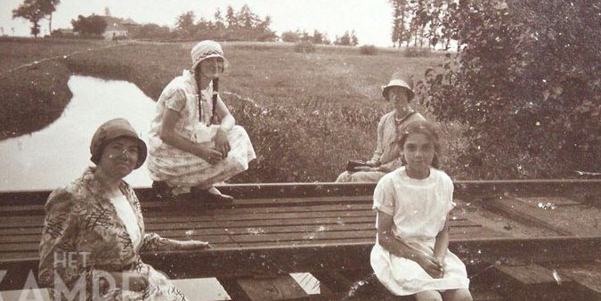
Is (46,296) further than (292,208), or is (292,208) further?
(292,208)

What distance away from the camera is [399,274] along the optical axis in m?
3.34

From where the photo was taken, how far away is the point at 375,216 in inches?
195

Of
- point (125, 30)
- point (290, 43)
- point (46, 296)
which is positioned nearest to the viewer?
point (46, 296)

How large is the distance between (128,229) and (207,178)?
2.08 m

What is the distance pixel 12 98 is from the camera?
579 centimetres

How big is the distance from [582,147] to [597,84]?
901mm

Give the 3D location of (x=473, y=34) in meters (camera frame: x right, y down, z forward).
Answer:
(2.23, -1.50, 8.02)

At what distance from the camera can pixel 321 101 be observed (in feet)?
27.5

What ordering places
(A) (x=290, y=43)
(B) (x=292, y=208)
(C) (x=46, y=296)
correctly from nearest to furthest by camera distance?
(C) (x=46, y=296), (B) (x=292, y=208), (A) (x=290, y=43)

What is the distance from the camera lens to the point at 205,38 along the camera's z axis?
7.20 m

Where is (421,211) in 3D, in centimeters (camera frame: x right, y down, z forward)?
(67, 34, 346)

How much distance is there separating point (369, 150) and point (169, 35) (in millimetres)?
3043

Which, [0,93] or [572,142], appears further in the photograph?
[572,142]

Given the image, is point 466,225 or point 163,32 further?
point 163,32

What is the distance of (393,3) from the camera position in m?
7.89

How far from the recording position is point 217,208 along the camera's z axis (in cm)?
488

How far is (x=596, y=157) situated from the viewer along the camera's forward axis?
7.43 meters

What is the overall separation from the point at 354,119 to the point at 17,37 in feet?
14.4

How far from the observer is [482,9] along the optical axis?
7912 mm

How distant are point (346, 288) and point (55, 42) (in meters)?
3.72

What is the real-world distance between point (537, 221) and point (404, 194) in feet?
7.24

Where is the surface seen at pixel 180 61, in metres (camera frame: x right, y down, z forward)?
(-1.38, -1.03, 7.27)
